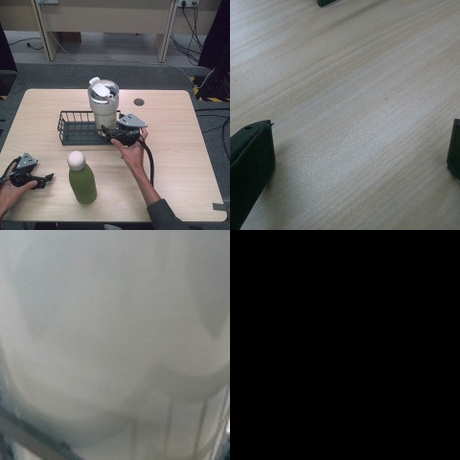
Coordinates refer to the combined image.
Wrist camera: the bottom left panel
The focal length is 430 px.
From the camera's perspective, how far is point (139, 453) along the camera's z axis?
0.385 ft

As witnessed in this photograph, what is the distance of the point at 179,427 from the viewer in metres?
0.116

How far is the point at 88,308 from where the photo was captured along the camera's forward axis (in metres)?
0.090

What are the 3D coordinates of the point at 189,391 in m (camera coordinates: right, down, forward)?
(0.018, 0.011, 0.109)

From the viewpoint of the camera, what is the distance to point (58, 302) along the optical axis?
0.299 ft

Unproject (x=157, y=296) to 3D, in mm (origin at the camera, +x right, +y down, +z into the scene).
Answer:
(9, -10, 89)

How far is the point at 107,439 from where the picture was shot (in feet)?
0.374

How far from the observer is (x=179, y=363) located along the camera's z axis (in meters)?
0.102

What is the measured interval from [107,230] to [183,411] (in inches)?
2.13

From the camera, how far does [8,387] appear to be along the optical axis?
4.37 inches

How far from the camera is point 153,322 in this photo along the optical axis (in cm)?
9.3

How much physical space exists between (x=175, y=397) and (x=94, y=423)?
2.2 centimetres

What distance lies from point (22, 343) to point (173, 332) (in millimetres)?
36
